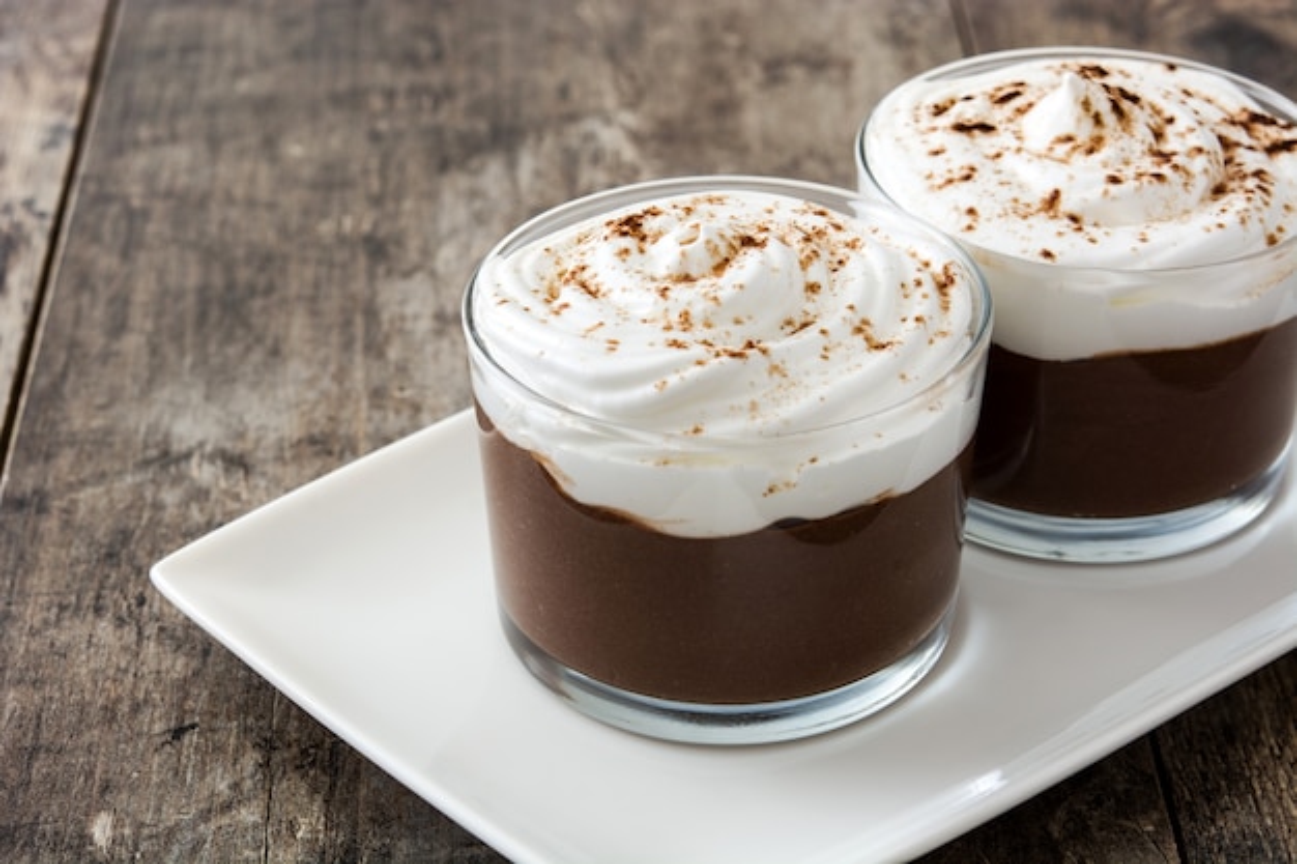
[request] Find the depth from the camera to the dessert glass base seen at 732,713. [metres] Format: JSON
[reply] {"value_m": 0.461}
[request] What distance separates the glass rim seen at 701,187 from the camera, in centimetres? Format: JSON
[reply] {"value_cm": 50.1}
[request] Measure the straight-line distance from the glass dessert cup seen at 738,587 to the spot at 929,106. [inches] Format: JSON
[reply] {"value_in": 4.7}
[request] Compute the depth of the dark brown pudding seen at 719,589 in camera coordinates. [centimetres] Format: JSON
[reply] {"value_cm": 44.5}
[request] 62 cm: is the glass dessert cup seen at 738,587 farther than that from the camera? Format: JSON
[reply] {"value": false}
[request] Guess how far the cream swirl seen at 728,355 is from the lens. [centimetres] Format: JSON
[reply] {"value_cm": 43.3}
